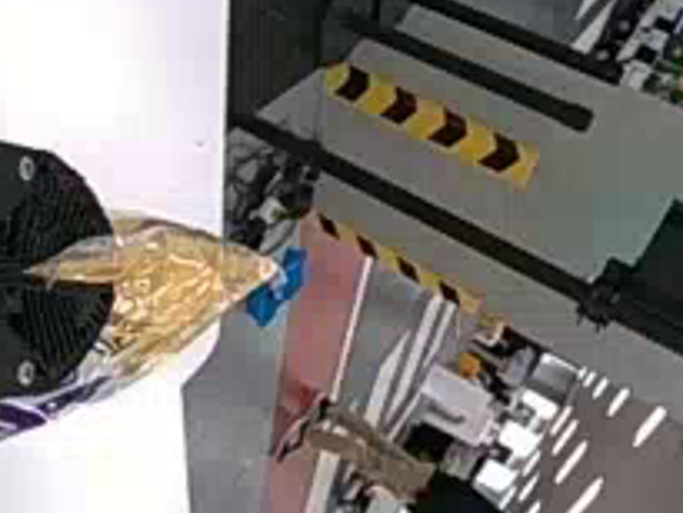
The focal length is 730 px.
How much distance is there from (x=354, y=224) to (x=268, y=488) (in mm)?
2643

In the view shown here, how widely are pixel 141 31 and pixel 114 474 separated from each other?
50.5cm

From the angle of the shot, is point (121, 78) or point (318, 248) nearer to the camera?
point (121, 78)

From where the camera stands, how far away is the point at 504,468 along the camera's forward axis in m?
11.021

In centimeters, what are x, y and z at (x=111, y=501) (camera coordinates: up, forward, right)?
(-27.9, 81.3, -26.1)

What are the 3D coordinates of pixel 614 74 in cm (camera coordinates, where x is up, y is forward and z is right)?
(62.2, 248.1, 93.6)

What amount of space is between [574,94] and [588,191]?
0.604 meters

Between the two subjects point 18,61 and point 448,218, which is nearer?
point 18,61

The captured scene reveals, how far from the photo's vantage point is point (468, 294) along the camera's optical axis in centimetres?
270.0

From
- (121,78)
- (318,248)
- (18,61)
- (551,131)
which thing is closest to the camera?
(18,61)

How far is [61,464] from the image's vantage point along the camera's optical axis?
2.165 ft

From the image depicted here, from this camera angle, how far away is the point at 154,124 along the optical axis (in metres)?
0.536

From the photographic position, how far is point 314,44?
2.371m

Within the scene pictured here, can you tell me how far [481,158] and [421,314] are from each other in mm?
4325

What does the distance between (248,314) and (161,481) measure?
2076 millimetres

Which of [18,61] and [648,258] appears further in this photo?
[648,258]

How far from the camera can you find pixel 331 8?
229.0 centimetres

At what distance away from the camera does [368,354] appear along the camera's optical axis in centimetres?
546.0

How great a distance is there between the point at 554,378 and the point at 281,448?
743.7 centimetres

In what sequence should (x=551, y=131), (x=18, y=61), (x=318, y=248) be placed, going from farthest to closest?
(x=318, y=248), (x=551, y=131), (x=18, y=61)

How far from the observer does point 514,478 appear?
433.02 inches

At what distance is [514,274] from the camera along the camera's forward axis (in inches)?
100.82

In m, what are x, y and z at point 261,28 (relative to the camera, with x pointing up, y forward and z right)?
(0.642, 2.041, -0.225)
